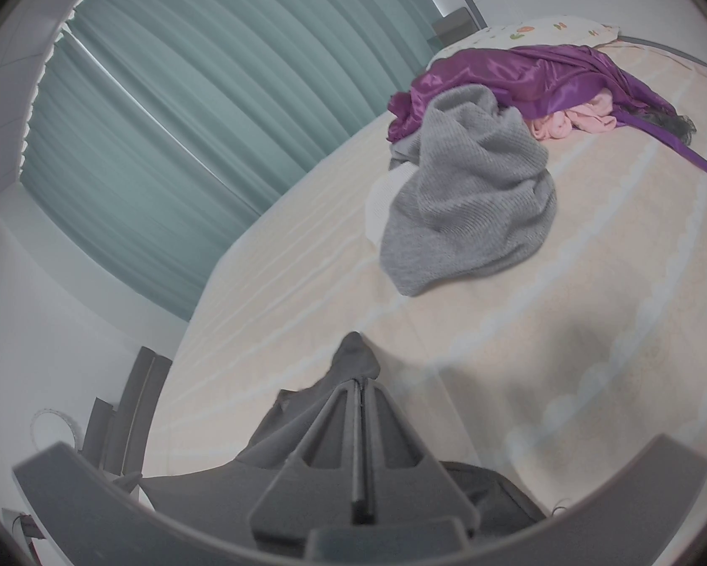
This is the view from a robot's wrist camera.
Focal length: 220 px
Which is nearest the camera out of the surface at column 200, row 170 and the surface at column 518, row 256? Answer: surface at column 518, row 256
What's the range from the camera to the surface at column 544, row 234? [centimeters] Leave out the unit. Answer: 13.5
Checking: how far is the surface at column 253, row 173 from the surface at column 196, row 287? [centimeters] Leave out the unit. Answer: 128.3
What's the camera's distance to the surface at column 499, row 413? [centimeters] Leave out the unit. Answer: 10.9
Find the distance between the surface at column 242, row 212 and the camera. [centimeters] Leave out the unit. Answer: 137.6
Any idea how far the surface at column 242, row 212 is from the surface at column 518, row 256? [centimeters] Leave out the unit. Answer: 160.1
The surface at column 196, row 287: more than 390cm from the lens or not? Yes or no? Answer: no
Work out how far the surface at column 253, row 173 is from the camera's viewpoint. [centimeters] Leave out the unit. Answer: 120.5
